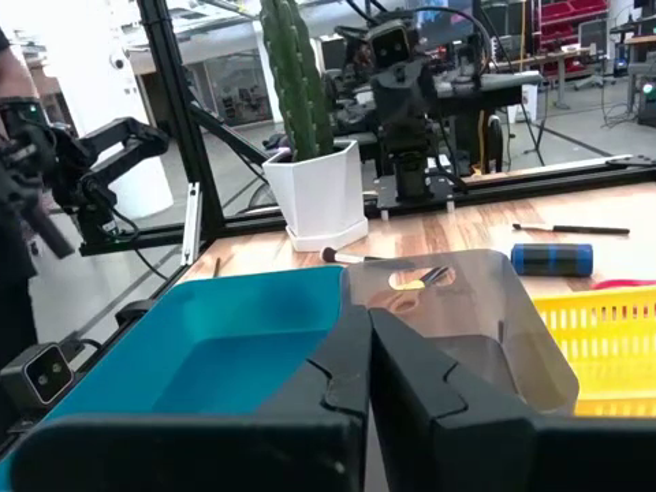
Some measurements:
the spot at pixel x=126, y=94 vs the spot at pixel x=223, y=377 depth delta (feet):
12.2
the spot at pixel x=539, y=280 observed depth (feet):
1.5
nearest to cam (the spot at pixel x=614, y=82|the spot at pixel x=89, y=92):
spot at pixel x=89, y=92
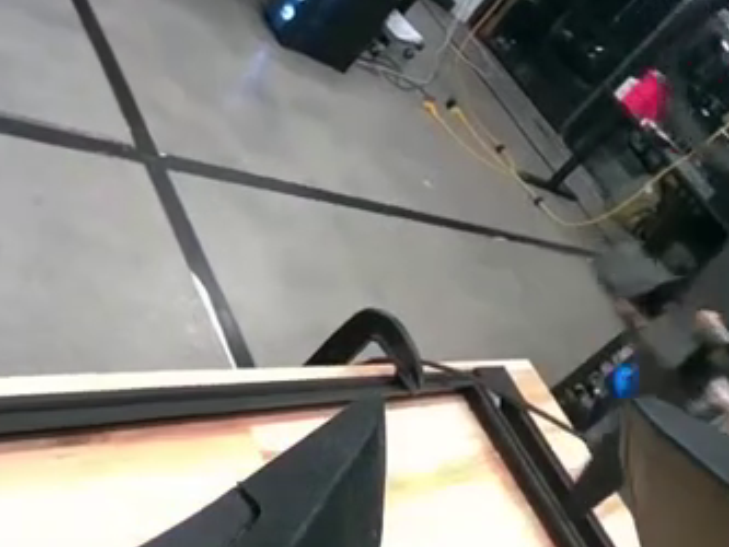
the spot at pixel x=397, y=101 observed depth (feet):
13.9
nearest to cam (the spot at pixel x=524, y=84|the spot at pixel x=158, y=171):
spot at pixel x=158, y=171
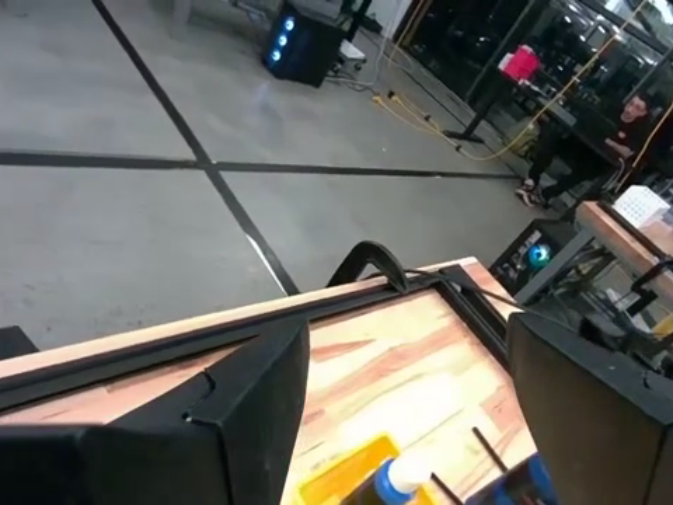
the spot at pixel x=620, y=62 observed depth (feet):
13.0
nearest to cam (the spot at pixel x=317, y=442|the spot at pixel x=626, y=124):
spot at pixel x=317, y=442
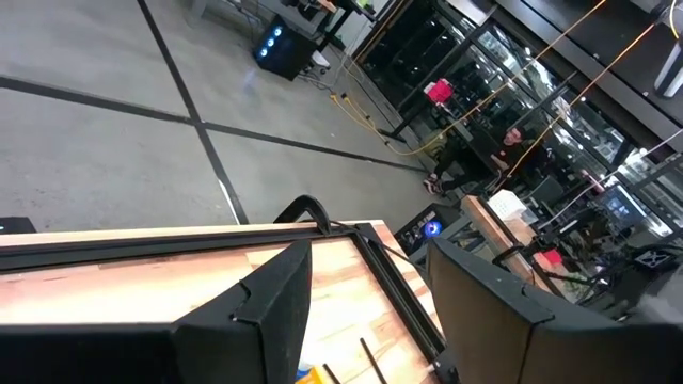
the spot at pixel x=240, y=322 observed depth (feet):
0.2
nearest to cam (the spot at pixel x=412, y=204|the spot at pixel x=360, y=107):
spot at pixel x=412, y=204
